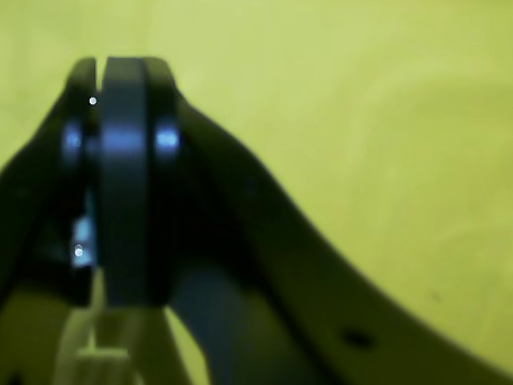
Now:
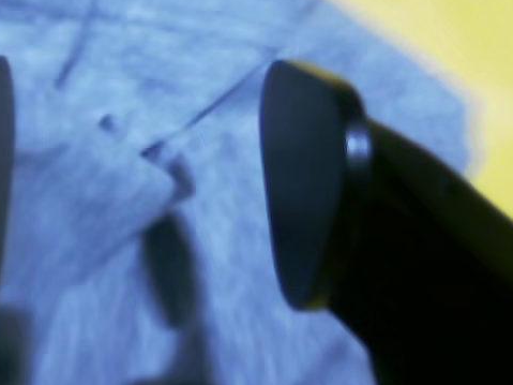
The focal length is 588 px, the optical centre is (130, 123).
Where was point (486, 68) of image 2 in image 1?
out of view
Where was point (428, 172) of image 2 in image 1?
on the gripper
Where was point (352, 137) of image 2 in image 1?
on the gripper
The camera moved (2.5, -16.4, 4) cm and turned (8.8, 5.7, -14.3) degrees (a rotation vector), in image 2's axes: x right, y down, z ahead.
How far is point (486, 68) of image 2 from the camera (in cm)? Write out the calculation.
In image 1: out of view, so can't triangulate
Estimated depth ≈ 28.3 cm
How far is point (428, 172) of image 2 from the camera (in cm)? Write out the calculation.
In image 1: it moves with the camera, so can't triangulate
Estimated depth ≈ 7.8 cm
